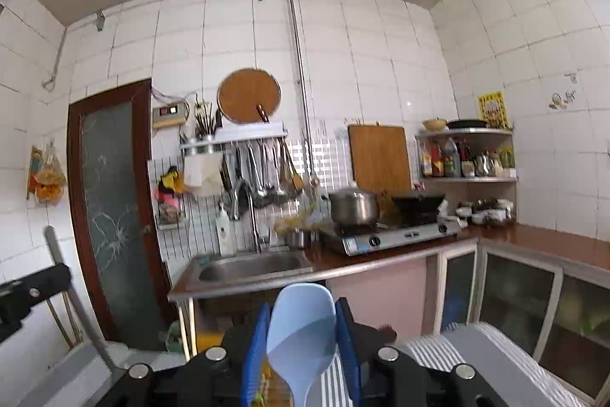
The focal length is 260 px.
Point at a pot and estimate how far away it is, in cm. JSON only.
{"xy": [352, 205], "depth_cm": 118.4}
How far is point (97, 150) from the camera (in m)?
1.192
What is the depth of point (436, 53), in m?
1.594
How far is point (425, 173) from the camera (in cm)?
163.0
